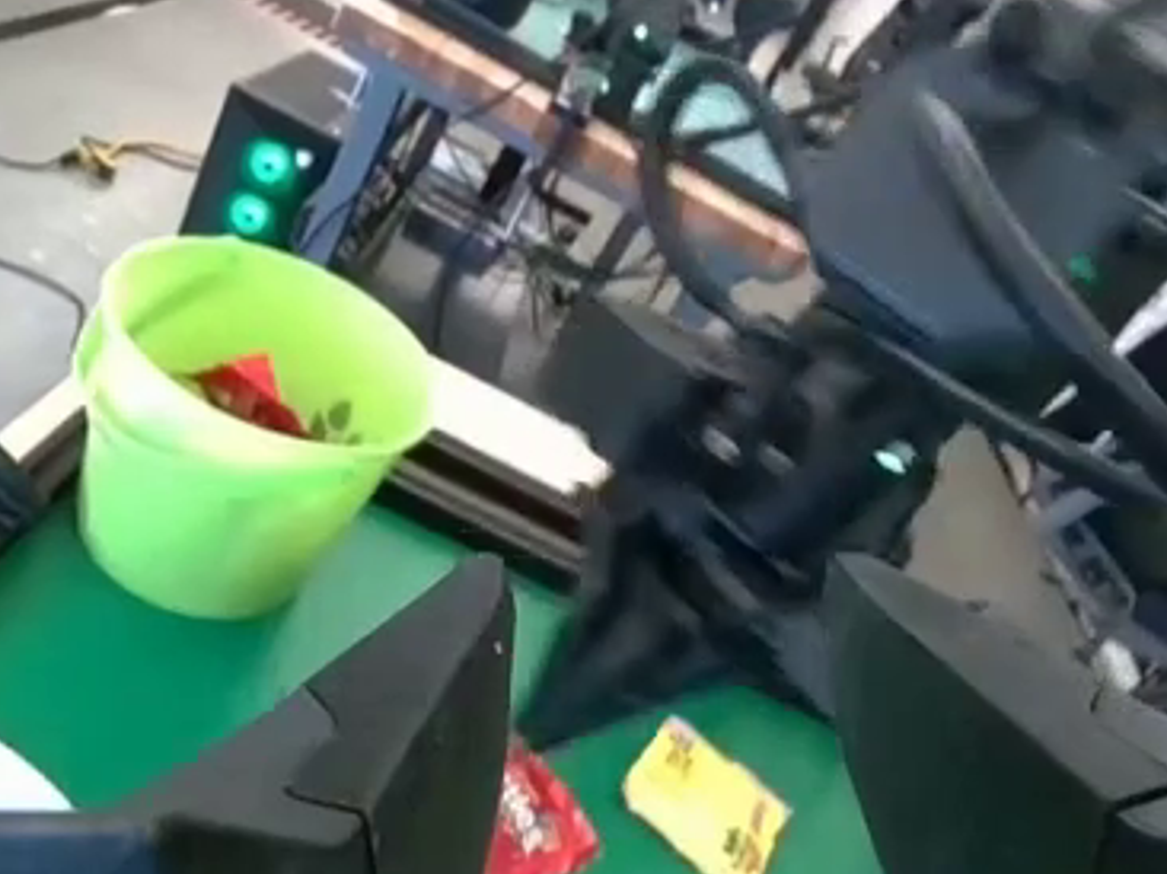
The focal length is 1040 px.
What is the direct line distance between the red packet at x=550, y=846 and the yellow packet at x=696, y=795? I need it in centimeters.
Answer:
9.7 cm
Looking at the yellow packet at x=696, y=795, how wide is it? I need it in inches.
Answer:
3.0 in
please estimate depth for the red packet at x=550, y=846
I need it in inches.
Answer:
17.3 in
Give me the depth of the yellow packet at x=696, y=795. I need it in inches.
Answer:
19.9 in
